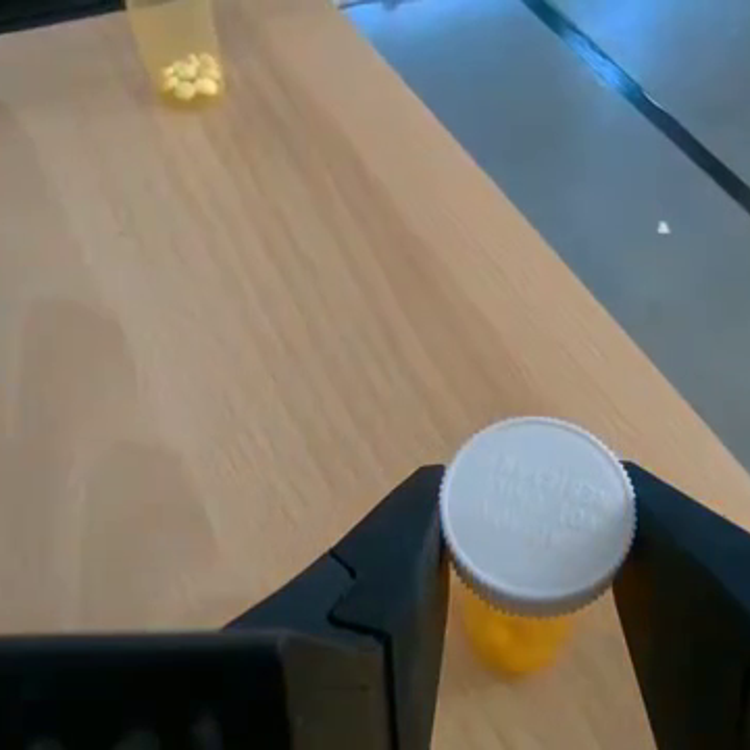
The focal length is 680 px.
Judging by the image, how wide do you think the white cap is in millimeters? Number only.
26
